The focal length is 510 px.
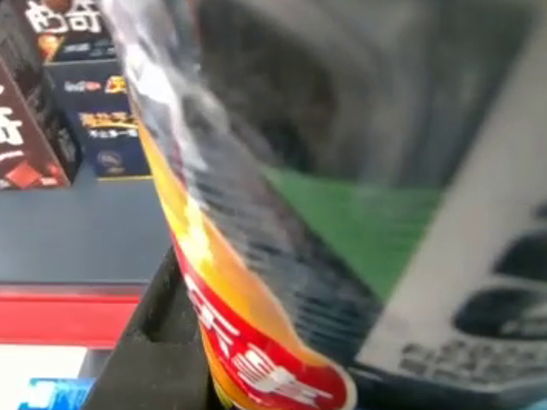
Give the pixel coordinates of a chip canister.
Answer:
[412, 198]

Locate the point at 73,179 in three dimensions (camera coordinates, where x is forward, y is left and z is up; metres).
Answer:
(0.400, 0.155, 0.020)

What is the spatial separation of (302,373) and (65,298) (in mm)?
308

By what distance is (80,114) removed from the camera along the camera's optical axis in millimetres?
348

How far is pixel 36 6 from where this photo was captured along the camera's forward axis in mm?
447

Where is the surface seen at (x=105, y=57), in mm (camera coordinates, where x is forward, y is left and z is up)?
(321, 103, 91)

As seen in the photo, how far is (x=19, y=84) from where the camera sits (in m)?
0.332

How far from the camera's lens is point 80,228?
14.49 inches

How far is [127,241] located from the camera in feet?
1.169

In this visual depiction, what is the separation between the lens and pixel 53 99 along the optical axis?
0.368 meters

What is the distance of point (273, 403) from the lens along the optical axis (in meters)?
0.064

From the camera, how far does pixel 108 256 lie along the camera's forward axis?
13.71 inches
